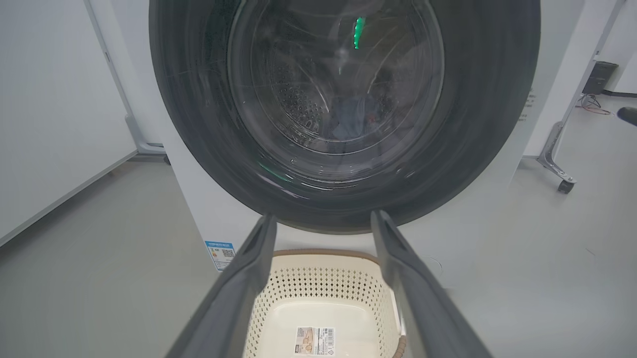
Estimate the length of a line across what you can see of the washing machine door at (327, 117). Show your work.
Actual span ≈ 49.6 cm
Endpoints: (170, 117), (517, 117)
Apparent span = 517 - 170 = 347 px
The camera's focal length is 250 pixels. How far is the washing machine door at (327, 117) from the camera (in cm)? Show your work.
Distance from the camera = focal length · actual span / apparent span = 250 · 49.6 / 347 = 35.7 cm
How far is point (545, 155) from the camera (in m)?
1.028
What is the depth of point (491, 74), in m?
0.292
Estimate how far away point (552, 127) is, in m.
0.967
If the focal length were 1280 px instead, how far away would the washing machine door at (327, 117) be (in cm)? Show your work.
Distance from the camera = focal length · actual span / apparent span = 1280 · 49.6 / 347 = 183.0 cm
